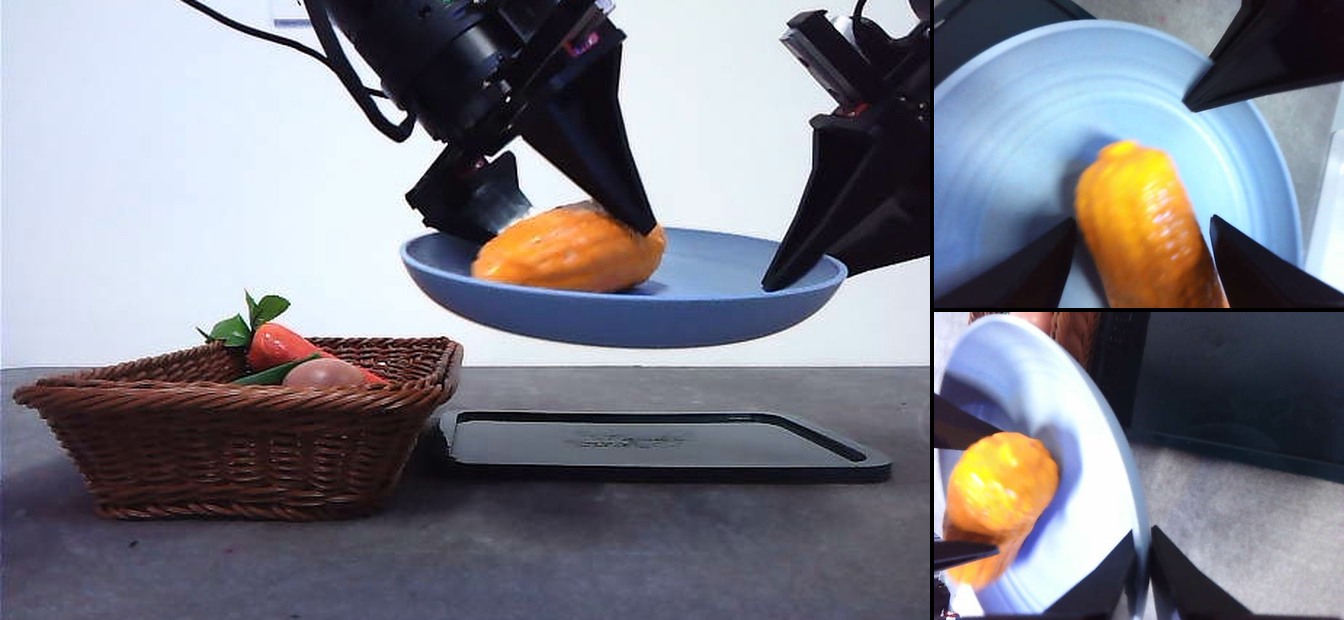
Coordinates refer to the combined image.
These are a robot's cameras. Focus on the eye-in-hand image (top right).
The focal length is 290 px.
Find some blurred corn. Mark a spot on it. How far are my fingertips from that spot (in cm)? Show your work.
Where the fingertips would meet: pixel (1146, 224), depth ≈ 12.3 cm
Blurred corn: pixel (1139, 225), depth ≈ 10.0 cm
Ahead = object depth - fingertip depth = 10.0 - 12.3 = -2.3 cm
Right of the fingertips ≈ -0.2 cm
Down from the fingertips ≈ -0.5 cm
Total distance = √(ahead² + right² + down²) = √((-2.3)² + (-0.2)² + (-0.5)²) = 2.4 cm
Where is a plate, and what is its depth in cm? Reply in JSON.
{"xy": [1011, 116], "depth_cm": 12.6}
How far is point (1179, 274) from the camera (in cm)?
9.9
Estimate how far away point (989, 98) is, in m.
0.11
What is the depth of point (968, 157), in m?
0.12
